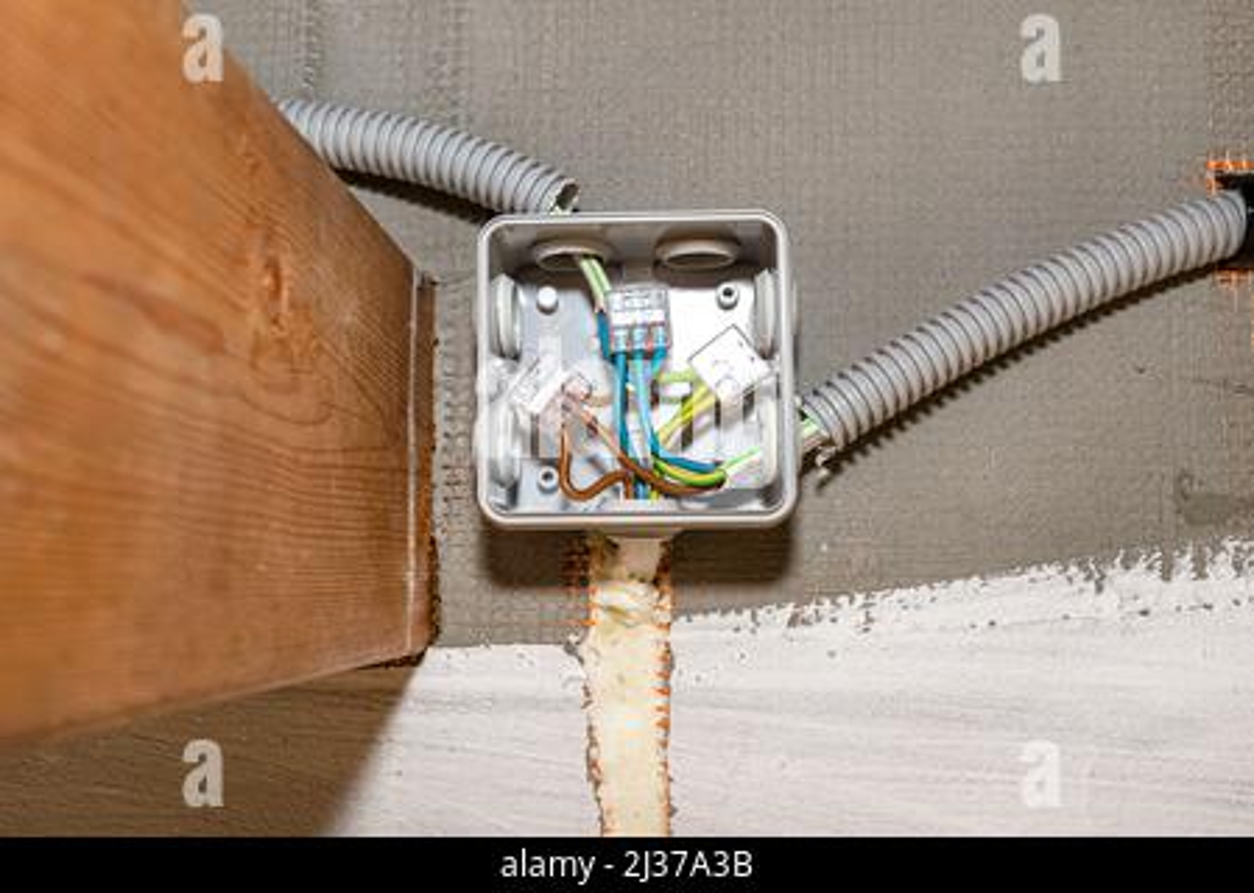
1. How far back from the lens is the surface at (43,29) (millimetres)? Roughly is fine. Return JSON.
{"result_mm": 304}
2. please estimate depth for the electrical junction box at (635,372)
I need it in millimetres. Roughly is fine. Return JSON.
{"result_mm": 463}
3. So how far away from us is the surface at (1154,43) in this picture (millimetres)? Roughly is fine. Return JSON.
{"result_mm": 506}
4. I want to know how far the surface at (917,277) is from the camera. I need it in millimetres. Roughly is fine. Return JSON.
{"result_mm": 498}
5. What's the range from the camera to the surface at (1213,579) (millimetres)? Roughly is fine. Return JSON.
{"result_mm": 491}
